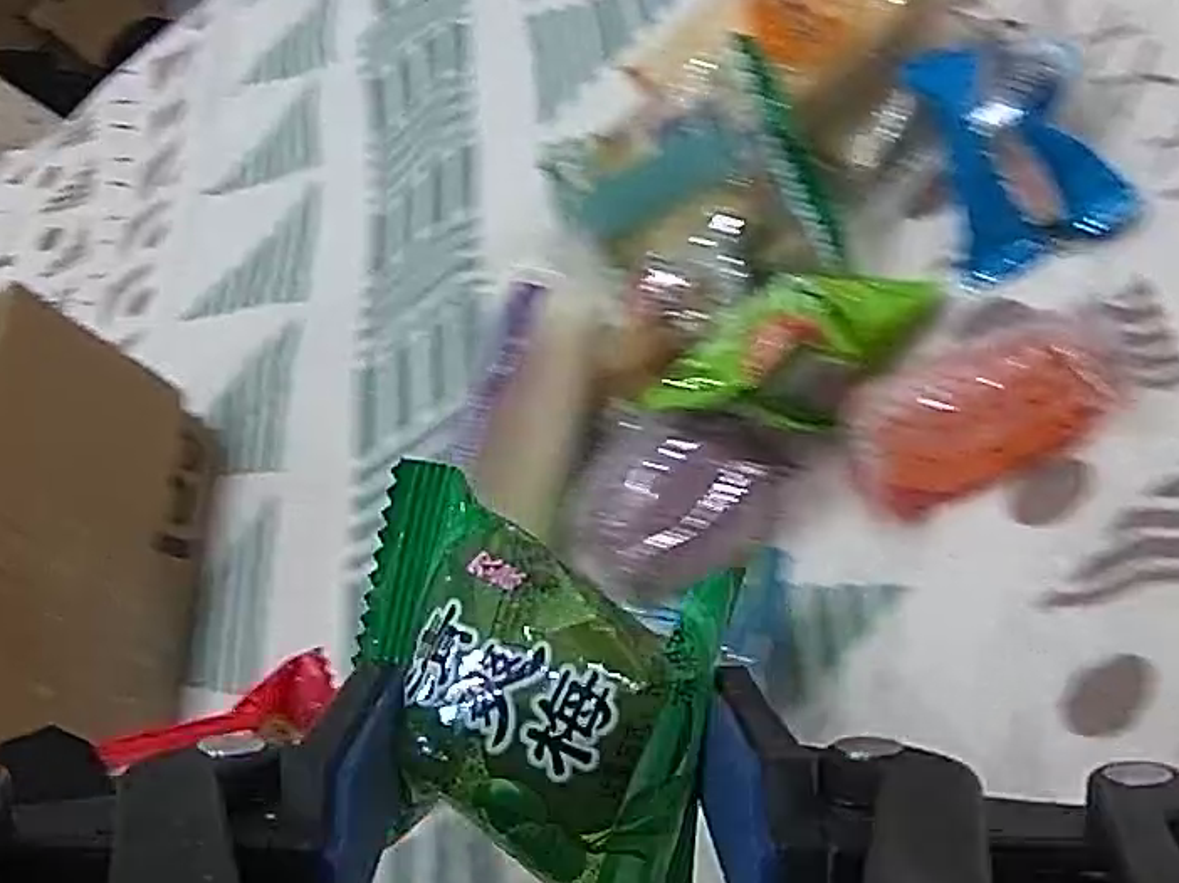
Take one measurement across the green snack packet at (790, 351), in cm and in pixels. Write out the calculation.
True size: about 3.3 cm
Endpoints: (787, 427), (793, 276)
Size in pixels = sqrt((793 - 787)^2 + (427 - 276)^2) = 151 px
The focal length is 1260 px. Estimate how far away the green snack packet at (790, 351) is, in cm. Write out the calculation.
Depth = focal length * true size / size in pixels = 1260 * 3.3 / 151 = 27.5 cm
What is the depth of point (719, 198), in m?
0.286
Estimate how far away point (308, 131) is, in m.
0.537
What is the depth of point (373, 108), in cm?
50.7
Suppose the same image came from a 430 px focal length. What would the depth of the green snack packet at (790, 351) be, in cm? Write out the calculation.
Depth = focal length * true size / size in pixels = 430 * 3.3 / 151 = 9.4 cm
